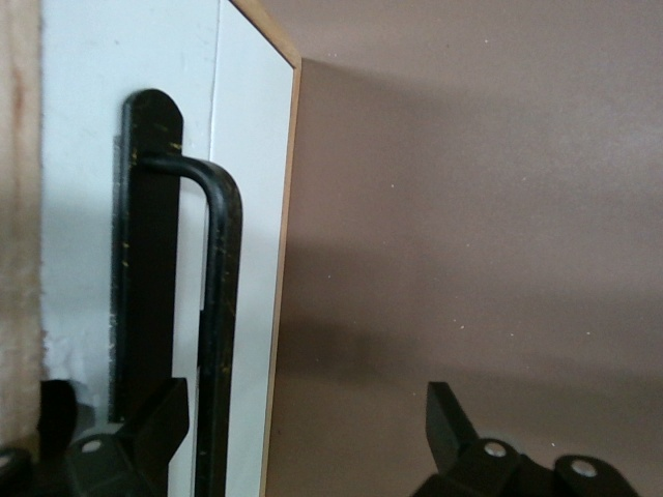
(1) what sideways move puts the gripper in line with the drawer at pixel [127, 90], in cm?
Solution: Left: 5.5 cm.
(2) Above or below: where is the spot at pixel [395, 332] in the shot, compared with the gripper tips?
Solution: Above.
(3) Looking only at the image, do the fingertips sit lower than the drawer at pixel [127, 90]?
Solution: Yes.
